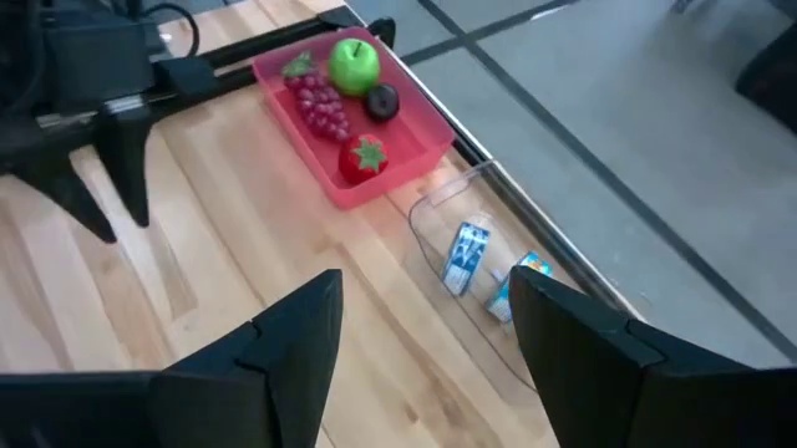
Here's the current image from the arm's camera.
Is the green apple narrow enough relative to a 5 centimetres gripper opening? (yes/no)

No

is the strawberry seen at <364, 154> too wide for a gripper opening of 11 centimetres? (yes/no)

No

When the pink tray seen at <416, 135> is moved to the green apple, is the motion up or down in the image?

up

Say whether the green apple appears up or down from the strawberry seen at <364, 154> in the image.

up

